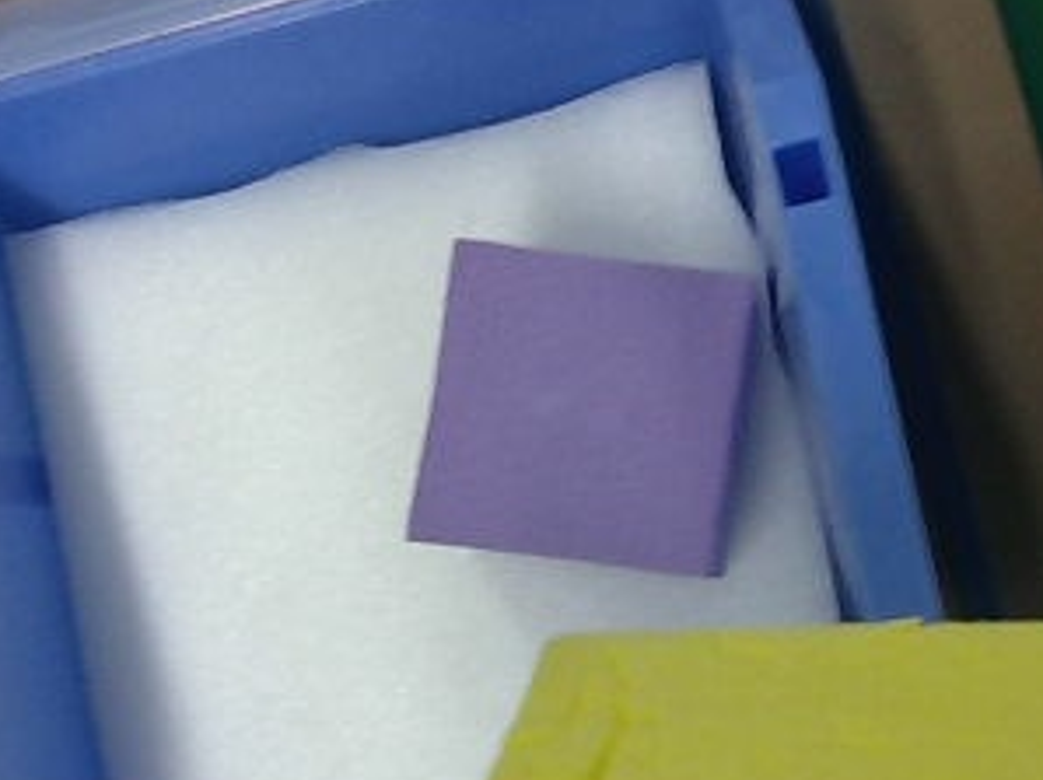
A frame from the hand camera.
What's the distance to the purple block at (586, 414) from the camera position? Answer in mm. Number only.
314
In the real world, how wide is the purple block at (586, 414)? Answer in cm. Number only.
6.0
